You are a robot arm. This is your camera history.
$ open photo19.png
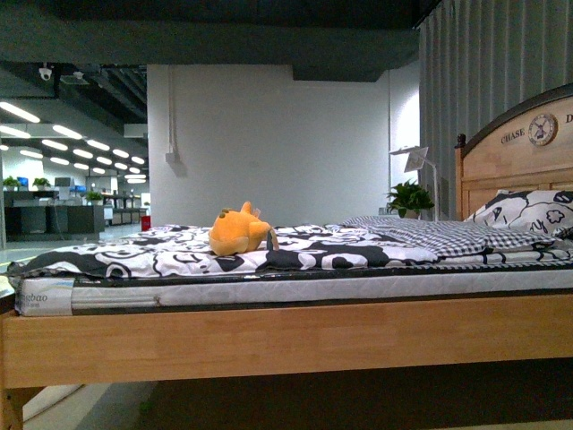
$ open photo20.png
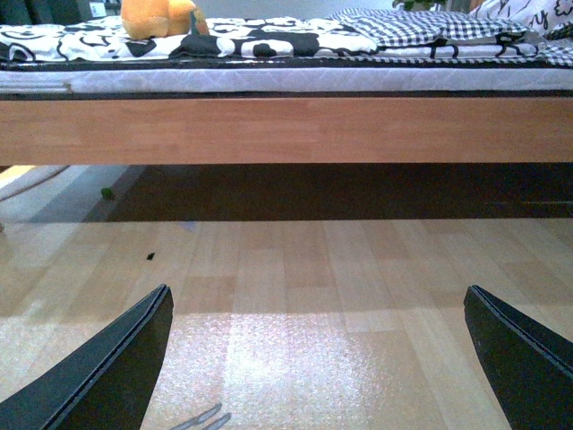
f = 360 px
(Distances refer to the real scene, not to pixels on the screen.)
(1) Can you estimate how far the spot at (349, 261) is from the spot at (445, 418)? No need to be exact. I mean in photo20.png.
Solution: 46 cm
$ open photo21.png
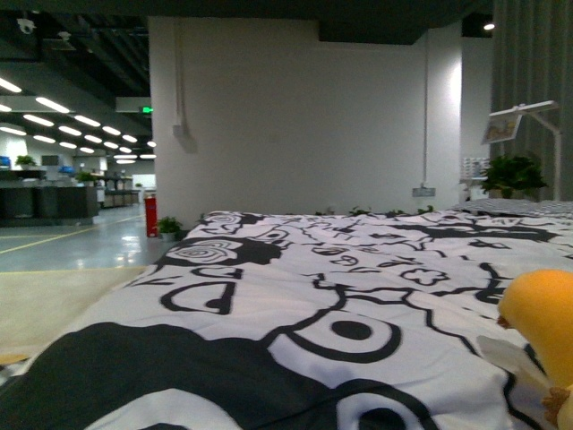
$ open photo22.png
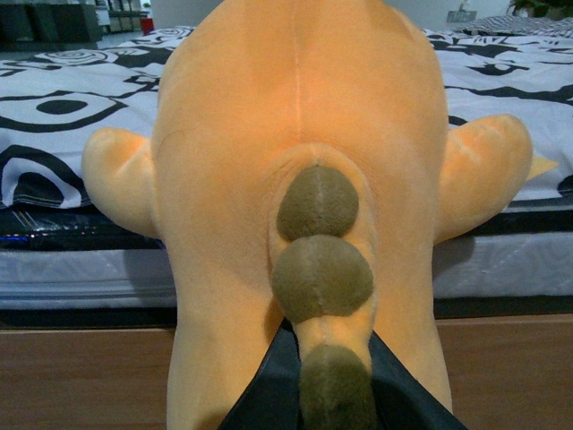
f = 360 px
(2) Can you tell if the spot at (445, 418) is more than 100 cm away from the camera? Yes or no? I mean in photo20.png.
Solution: no
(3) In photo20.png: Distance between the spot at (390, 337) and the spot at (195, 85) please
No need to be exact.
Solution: 75 cm
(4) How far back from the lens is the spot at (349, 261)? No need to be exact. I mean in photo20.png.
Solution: 100 cm
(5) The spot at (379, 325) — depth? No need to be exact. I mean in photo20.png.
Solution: 81 cm
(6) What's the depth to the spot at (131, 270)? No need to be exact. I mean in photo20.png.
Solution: 97 cm
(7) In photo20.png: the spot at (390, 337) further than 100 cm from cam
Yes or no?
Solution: no
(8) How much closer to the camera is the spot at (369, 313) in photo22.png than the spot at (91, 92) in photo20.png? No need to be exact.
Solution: 81 cm
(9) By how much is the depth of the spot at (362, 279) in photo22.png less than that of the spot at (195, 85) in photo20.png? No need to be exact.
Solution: 80 cm
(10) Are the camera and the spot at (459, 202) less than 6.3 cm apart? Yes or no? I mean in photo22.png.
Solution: no
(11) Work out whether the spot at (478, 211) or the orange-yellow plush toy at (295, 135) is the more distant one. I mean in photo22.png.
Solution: the spot at (478, 211)
